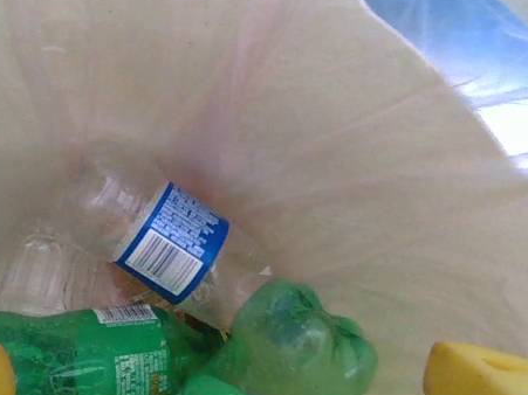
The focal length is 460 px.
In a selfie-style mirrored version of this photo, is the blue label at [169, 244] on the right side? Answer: yes
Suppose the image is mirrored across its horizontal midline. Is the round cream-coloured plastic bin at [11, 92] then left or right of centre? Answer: left
